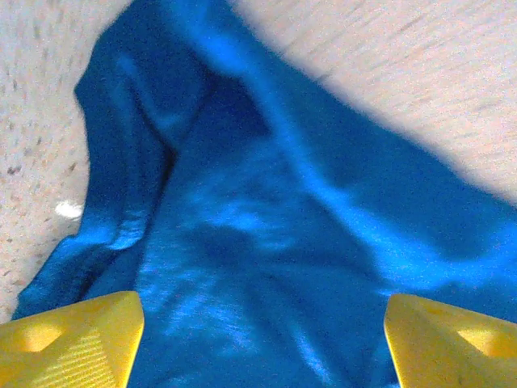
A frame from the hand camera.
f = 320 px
[request] if the hand moves 5 cm straight ahead, does it still fall short of the blue cloth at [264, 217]
(a) No
(b) Yes
[reply] b
